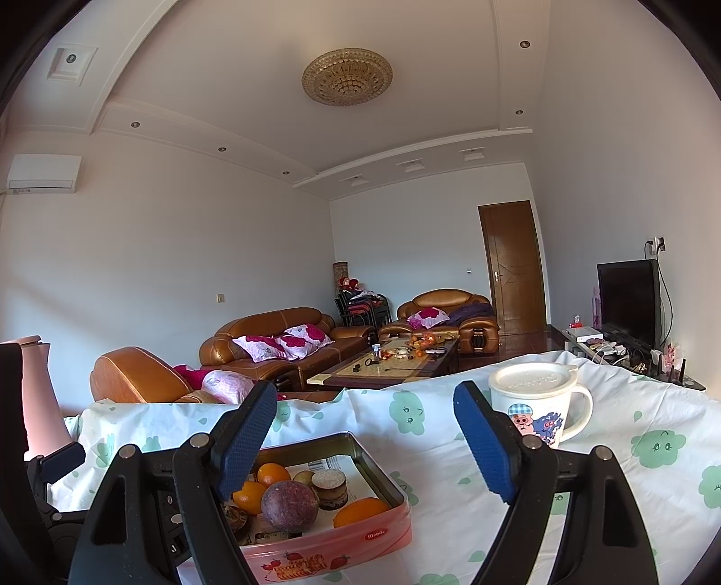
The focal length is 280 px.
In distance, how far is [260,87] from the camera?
173.2 centimetres

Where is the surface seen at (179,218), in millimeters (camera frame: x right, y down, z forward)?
(-1890, -945, 2263)

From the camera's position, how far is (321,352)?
9.357 feet

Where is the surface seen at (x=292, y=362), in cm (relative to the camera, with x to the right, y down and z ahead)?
(-64.6, 47.0, 242.3)

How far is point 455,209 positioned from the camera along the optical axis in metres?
4.111

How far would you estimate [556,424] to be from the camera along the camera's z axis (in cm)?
20.1

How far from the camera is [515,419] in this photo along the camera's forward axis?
8.55 inches

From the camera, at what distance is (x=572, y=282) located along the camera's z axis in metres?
2.592

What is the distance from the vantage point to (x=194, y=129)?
1.996 meters

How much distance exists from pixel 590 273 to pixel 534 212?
2064mm

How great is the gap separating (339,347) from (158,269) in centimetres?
210.7

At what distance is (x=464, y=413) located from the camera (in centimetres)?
10.1

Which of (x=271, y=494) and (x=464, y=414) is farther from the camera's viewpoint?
(x=271, y=494)

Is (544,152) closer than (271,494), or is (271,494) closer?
(271,494)

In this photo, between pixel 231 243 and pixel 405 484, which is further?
pixel 231 243

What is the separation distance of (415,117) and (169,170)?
2.790 metres

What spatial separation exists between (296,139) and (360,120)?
0.798 m

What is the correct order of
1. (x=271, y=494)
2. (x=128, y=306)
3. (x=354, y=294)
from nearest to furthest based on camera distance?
(x=271, y=494), (x=128, y=306), (x=354, y=294)

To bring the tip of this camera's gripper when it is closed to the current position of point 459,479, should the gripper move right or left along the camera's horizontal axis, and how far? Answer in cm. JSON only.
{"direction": "right", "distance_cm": 9.6}

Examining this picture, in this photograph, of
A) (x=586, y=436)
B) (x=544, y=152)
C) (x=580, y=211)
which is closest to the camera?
(x=586, y=436)

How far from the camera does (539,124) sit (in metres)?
2.287

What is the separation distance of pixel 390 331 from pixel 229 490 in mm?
3614

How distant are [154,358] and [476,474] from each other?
57.67 inches

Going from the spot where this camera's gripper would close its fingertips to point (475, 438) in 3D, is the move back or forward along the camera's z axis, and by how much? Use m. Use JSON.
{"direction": "back", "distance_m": 0.041}

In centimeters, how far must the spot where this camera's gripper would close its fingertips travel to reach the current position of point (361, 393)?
25.3

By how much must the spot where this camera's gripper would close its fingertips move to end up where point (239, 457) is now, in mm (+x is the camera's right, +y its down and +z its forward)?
(-41, 11, -56)

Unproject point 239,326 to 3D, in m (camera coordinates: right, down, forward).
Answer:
(-1.289, 0.175, 2.673)
